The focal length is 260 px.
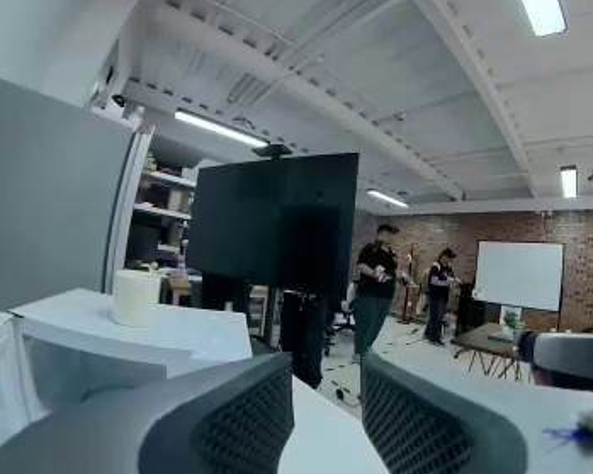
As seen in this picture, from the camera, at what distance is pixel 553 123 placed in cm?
176.3

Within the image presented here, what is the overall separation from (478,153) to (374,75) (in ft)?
6.744

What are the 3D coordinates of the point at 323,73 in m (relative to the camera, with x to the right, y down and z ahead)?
(0.213, -1.628, 2.282)

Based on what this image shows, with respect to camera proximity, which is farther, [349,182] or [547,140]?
[547,140]

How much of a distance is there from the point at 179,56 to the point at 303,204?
2420mm

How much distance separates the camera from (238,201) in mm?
1559

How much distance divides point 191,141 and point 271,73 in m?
1.953

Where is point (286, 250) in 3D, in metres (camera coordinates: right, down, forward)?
(-0.054, 0.070, 1.335)

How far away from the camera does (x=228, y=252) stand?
5.157 feet

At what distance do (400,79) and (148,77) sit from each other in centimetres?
295.6

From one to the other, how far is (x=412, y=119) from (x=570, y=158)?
2392mm

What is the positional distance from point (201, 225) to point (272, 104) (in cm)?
207.4

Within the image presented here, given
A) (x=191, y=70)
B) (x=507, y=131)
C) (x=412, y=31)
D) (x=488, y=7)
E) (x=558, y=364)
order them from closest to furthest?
1. (x=558, y=364)
2. (x=488, y=7)
3. (x=412, y=31)
4. (x=507, y=131)
5. (x=191, y=70)

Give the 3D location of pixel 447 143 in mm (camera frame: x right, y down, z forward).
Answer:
(2019, -1295, 2949)

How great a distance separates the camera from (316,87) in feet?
8.117

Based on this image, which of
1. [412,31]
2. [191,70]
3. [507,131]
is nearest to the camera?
[412,31]

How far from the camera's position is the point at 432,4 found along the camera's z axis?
1.041 meters

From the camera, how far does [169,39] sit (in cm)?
210.3

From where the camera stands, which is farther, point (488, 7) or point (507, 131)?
point (507, 131)

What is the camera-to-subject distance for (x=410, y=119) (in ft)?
8.781

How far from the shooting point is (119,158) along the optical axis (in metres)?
0.725

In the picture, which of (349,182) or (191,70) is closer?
(349,182)

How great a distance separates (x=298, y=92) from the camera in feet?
7.826
